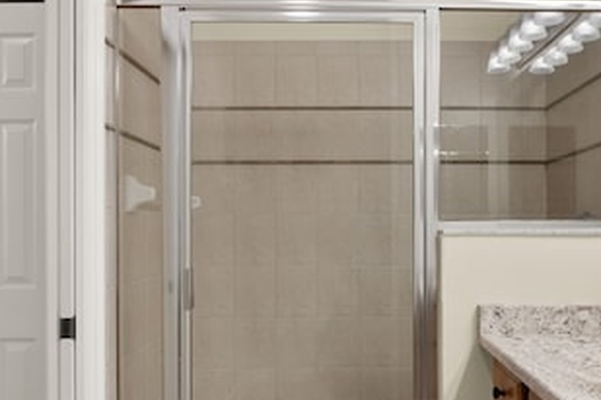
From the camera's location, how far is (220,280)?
85.8 inches

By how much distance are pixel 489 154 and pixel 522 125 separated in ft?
0.53

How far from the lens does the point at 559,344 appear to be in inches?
61.6

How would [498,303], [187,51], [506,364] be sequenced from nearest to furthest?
[506,364] → [498,303] → [187,51]

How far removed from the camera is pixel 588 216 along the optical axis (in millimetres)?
1927

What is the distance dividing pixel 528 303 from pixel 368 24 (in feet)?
3.47

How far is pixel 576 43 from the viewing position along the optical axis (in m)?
2.00

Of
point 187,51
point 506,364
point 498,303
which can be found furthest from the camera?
point 187,51

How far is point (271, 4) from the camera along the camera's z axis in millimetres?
1972

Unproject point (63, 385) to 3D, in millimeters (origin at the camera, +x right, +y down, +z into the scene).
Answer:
(-680, 541, 1742)

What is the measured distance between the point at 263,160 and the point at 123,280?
713 millimetres

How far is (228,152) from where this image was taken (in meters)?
2.24

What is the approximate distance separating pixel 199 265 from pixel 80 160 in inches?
21.1

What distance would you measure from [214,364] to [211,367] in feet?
0.10

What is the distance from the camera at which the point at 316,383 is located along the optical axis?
2391 mm

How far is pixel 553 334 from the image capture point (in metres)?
1.71

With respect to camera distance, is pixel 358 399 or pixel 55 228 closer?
pixel 55 228

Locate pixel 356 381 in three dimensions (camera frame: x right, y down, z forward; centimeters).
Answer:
(23, 71, 226)

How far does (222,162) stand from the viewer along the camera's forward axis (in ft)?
7.23

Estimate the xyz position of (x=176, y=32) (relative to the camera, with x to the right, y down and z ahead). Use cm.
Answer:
(-40, -55, 204)

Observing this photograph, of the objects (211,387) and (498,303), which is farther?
(211,387)

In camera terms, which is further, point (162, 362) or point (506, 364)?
point (162, 362)

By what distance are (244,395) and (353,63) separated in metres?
1.37
